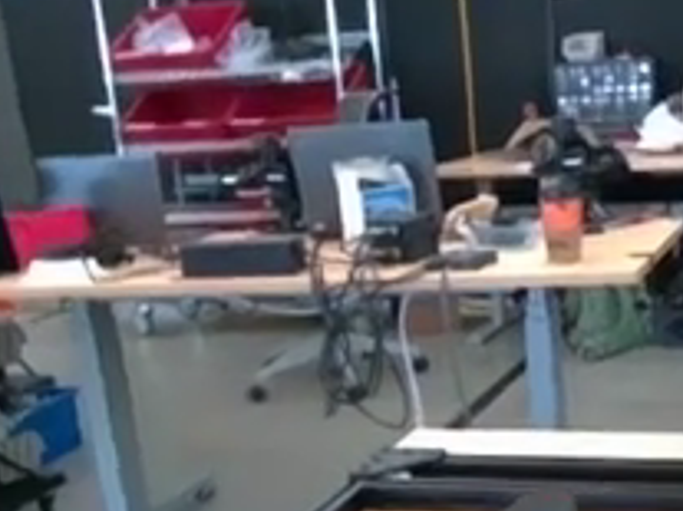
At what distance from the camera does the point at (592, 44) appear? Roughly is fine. 15 ft or so.
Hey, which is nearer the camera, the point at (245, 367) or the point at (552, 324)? The point at (552, 324) is nearer the lens.
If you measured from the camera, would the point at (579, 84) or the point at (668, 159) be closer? Closer: the point at (668, 159)
